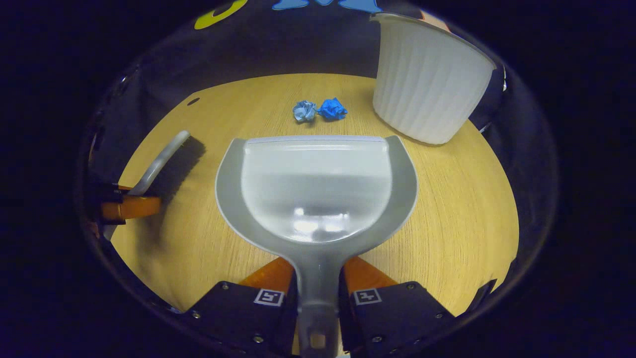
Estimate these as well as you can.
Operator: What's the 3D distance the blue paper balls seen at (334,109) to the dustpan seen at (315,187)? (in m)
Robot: Approximately 0.171 m
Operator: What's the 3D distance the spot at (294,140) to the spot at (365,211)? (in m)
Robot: Approximately 0.128 m
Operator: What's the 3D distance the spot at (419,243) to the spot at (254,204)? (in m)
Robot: Approximately 0.207 m
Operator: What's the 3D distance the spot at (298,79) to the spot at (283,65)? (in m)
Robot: Approximately 0.122 m
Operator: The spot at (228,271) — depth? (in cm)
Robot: Approximately 13.8 cm
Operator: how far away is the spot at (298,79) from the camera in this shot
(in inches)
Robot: Approximately 15.6 in
